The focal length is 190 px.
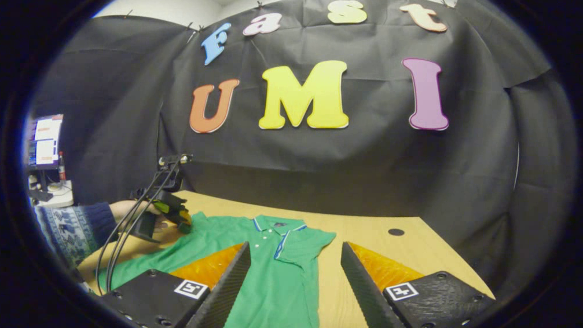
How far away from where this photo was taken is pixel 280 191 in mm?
706

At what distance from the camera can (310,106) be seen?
2.138 ft

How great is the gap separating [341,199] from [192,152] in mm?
749

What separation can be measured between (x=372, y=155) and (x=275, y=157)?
0.35 metres

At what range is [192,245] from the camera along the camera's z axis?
0.39 metres

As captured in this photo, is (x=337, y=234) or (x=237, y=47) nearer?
(x=337, y=234)

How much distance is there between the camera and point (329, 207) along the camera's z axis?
660 mm

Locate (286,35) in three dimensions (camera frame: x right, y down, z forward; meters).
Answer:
(-0.035, -0.717, 0.701)

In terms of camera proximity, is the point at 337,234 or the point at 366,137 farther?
the point at 366,137

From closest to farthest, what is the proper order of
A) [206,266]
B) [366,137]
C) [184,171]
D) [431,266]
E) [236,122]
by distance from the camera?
[206,266]
[431,266]
[366,137]
[236,122]
[184,171]

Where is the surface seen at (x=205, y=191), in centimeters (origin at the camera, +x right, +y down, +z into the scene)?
(-43.0, 15.4, 84.5)

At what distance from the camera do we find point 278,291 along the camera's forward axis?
0.871ft

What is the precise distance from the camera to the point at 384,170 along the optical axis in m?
0.57

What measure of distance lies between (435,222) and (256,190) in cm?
73.0

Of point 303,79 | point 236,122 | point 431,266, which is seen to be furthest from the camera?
point 236,122

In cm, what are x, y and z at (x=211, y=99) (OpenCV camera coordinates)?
(-41.1, -37.0, 83.0)

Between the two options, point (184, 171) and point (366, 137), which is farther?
point (184, 171)

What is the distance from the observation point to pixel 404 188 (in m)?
0.55

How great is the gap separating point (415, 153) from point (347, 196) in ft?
0.97

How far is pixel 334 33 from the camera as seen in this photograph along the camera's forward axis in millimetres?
618

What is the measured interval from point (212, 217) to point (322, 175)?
421 millimetres

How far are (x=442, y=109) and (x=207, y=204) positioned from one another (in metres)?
0.99

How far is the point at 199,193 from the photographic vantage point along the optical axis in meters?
0.87
